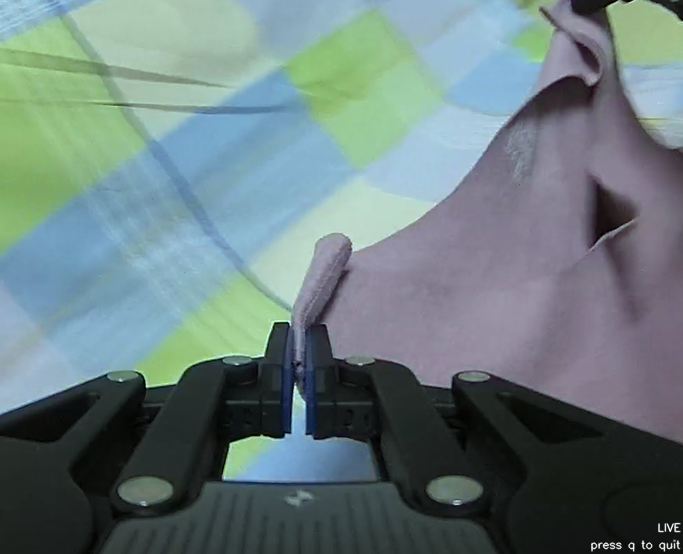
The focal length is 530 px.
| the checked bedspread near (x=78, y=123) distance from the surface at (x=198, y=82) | 12 cm |
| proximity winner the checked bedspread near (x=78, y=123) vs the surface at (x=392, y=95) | the checked bedspread near (x=78, y=123) |
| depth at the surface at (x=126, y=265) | 41 cm |
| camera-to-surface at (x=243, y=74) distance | 48 cm |
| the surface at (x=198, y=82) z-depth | 46 cm |
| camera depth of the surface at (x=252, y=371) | 11 cm |
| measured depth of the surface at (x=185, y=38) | 44 cm |
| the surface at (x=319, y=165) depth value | 53 cm |
